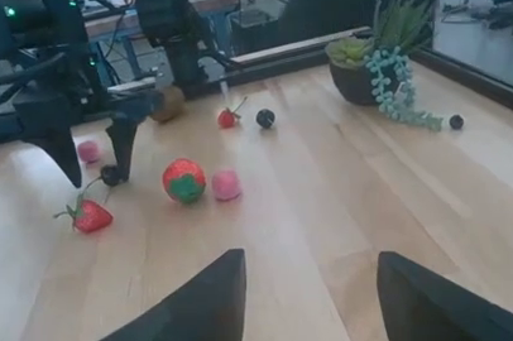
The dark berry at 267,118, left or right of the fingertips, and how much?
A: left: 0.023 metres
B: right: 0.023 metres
A
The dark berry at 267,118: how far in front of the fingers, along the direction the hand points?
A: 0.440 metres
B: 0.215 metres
A
